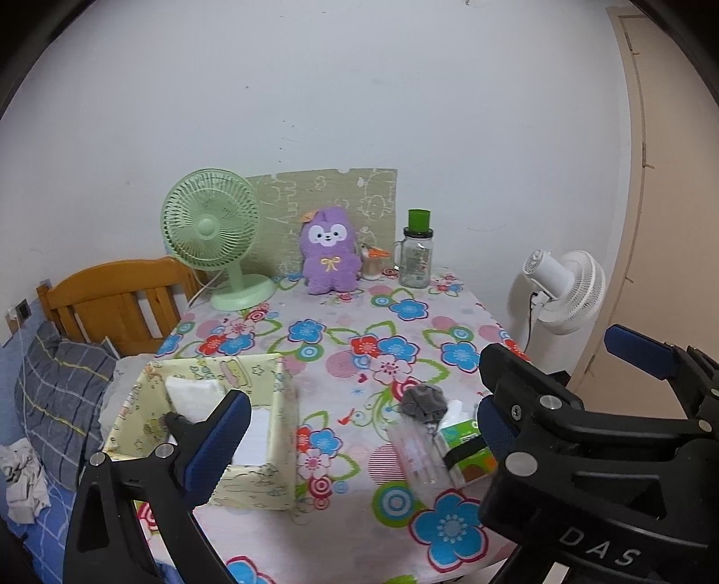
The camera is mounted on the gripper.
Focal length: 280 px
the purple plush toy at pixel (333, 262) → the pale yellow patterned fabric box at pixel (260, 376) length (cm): 37.2
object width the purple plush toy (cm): 12.7
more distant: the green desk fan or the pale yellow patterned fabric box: green desk fan
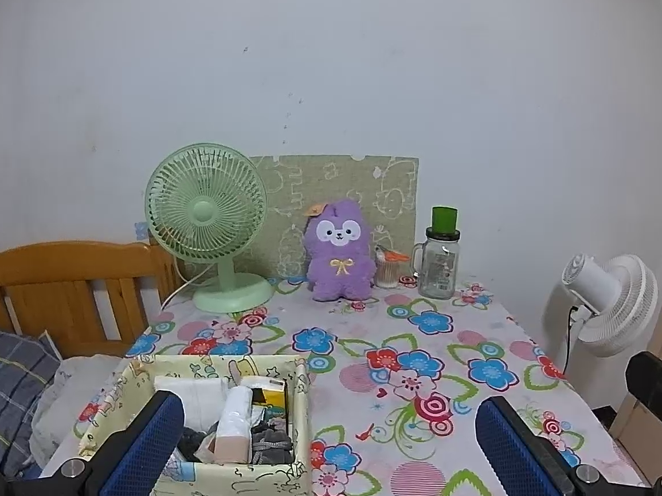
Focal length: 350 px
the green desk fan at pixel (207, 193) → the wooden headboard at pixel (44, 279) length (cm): 67.2
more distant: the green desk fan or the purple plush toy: purple plush toy
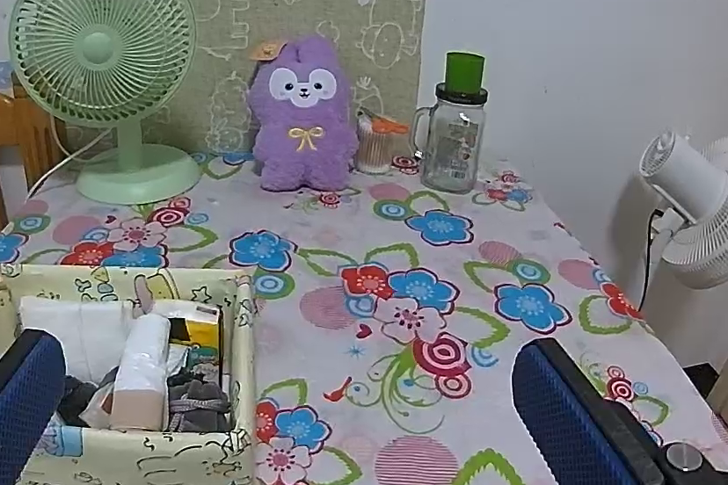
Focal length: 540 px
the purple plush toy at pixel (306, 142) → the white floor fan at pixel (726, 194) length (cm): 70.8
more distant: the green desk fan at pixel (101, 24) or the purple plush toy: purple plush toy
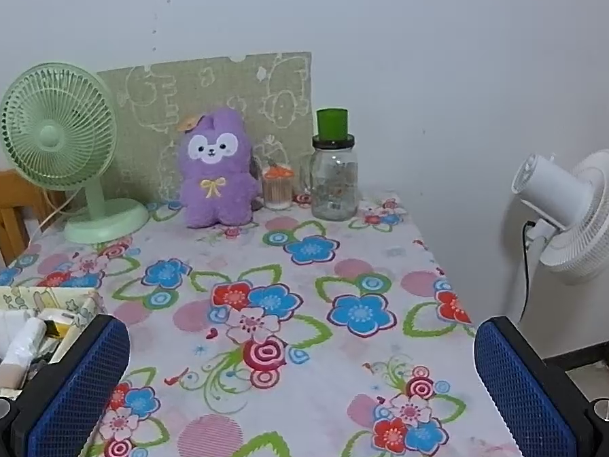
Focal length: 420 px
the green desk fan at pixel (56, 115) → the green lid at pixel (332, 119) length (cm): 44.0
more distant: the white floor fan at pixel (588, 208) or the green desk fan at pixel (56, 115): white floor fan
